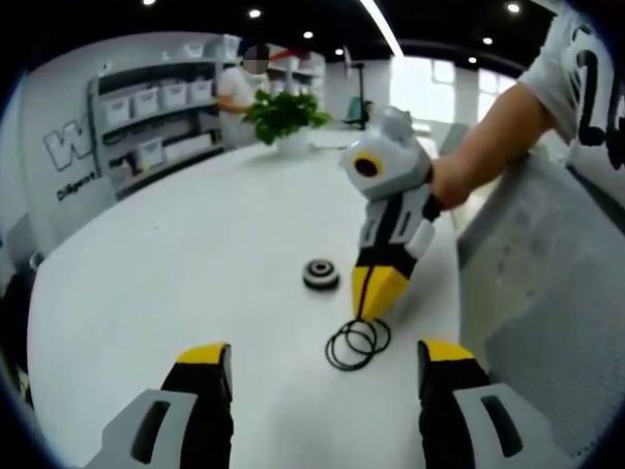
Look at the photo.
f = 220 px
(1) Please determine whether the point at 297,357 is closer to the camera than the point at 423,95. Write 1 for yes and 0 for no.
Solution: 1
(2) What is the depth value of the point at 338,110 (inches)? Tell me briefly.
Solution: It's roughly 166.4 inches from the lens.
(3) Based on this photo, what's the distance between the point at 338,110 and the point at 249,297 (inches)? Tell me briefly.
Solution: Roughly 192.8 inches in a straight line.
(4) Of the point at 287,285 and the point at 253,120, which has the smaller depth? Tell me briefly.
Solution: The point at 287,285 is nearer.
